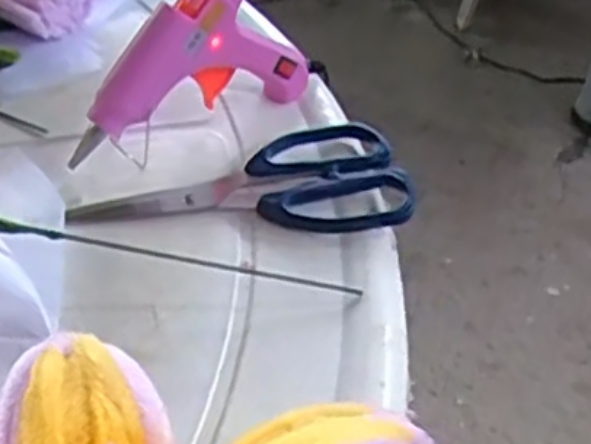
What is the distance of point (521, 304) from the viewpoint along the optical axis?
1403mm

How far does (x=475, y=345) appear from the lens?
1.384 meters

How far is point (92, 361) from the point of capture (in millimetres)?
182

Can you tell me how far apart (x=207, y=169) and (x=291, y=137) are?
0.048m

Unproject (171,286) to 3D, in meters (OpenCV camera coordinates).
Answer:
(-0.054, 0.028, 0.364)

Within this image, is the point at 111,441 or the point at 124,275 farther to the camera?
the point at 124,275

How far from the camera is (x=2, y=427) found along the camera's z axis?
168mm

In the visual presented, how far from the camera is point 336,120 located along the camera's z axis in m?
0.476

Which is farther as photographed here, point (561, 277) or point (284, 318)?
point (561, 277)

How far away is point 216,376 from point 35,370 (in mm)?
164

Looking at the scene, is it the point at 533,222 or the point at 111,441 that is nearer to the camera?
the point at 111,441

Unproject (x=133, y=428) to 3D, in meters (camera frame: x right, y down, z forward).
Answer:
(-0.032, 0.041, 0.169)

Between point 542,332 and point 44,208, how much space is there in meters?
1.110

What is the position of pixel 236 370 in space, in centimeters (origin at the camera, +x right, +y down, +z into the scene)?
(-2.4, 5.9, 34.2)

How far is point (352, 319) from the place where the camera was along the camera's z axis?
367mm

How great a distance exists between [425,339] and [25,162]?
3.616 feet

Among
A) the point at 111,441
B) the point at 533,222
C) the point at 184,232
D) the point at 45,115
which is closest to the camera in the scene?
the point at 111,441

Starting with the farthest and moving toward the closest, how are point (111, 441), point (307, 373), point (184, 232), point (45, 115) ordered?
point (45, 115), point (184, 232), point (307, 373), point (111, 441)

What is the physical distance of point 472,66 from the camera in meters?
1.916

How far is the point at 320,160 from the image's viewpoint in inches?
17.47

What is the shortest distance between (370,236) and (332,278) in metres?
0.036

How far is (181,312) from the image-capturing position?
0.364 metres

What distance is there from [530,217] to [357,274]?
125.5 centimetres
